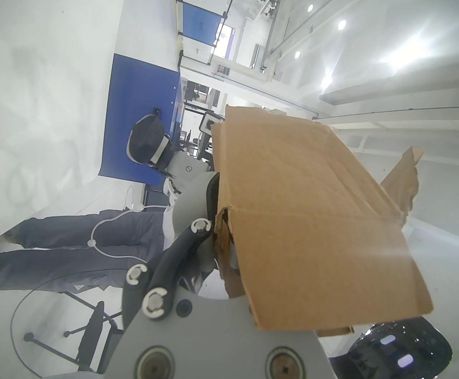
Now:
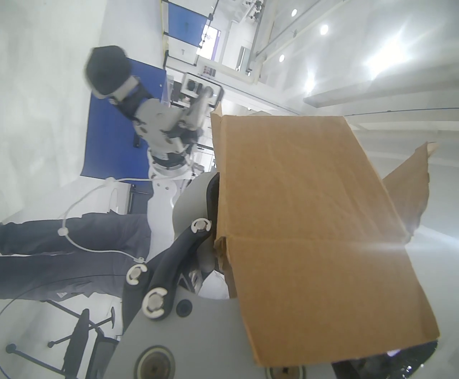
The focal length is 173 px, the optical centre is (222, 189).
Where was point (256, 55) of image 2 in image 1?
[271, 52]
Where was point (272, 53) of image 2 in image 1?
[287, 50]
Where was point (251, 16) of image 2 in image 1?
[266, 13]
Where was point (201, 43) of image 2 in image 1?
[215, 42]
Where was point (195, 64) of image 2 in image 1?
[209, 63]
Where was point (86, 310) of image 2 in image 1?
[101, 302]
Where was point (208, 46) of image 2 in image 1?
[222, 44]
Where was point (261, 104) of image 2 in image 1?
[275, 102]
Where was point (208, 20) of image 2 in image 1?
[223, 19]
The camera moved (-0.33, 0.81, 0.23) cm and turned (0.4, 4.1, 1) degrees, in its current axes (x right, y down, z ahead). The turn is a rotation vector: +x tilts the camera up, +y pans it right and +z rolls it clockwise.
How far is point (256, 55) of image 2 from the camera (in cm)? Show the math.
In image 1: (271, 52)
Lens distortion: too large to triangulate
Depth by eye ≈ 578.1 cm
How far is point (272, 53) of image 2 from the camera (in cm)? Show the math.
In image 1: (287, 50)
Lens distortion: too large to triangulate
Depth by eye ≈ 532.3 cm
